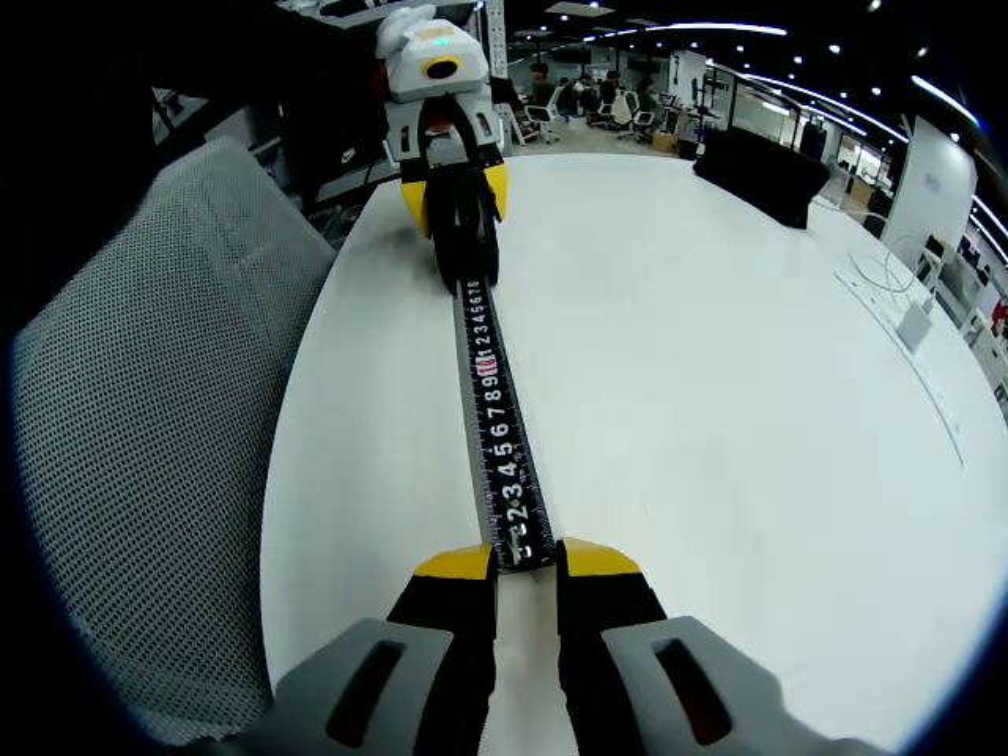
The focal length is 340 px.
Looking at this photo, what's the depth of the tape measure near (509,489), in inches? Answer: 5.3 in
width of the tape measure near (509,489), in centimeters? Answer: 2.4 cm
